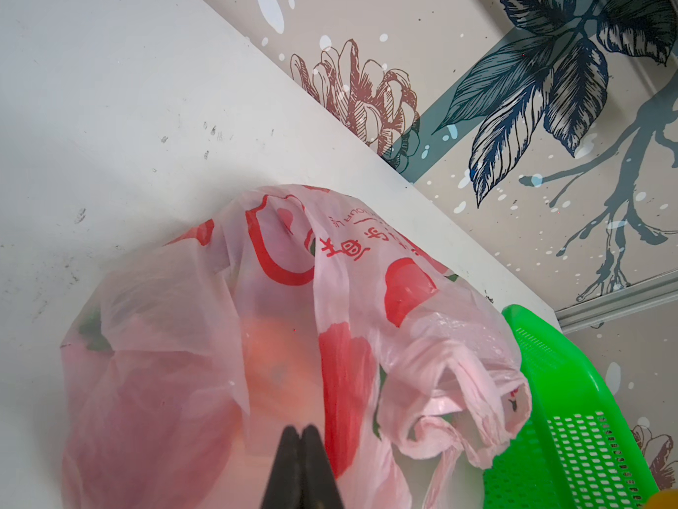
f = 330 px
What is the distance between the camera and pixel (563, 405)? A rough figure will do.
52 cm
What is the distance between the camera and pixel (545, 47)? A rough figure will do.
51 cm
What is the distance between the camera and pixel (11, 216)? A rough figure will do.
18 cm
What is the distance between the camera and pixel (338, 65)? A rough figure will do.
51 cm
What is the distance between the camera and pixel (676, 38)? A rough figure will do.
50 cm
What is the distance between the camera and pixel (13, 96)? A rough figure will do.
21 cm
